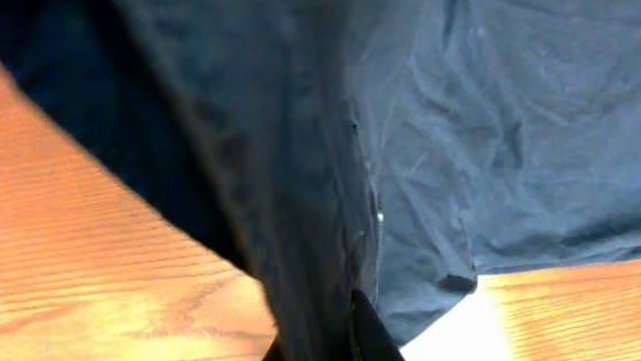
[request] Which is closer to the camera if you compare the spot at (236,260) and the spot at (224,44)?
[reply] The spot at (224,44)
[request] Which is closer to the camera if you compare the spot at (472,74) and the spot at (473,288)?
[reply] The spot at (472,74)
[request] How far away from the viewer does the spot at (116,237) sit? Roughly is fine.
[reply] 28 centimeters
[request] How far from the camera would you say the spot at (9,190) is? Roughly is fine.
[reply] 27 centimeters
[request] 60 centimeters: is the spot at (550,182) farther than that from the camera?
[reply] No
